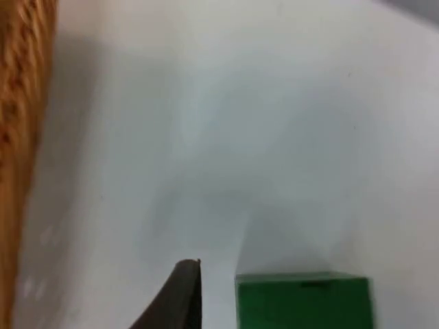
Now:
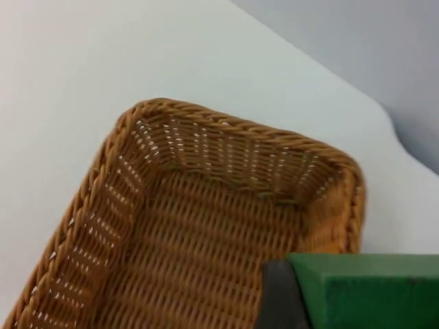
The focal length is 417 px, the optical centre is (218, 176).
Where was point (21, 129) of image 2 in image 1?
out of view
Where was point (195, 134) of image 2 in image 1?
out of view
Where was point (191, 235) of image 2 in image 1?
out of view
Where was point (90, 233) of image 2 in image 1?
out of view
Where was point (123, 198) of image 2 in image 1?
out of view
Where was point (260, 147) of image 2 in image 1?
out of view
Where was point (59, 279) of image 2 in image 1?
out of view
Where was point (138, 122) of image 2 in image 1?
out of view
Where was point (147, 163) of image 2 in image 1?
out of view
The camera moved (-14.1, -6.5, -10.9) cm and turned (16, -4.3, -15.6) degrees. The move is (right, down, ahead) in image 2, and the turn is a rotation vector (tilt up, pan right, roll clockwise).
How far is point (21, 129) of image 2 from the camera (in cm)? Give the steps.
Same point in image 1: out of view, so can't triangulate
Depth by eye ≈ 39.8 cm
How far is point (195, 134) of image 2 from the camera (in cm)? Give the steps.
Same point in image 1: out of view, so can't triangulate
Depth by eye ≈ 34.3 cm
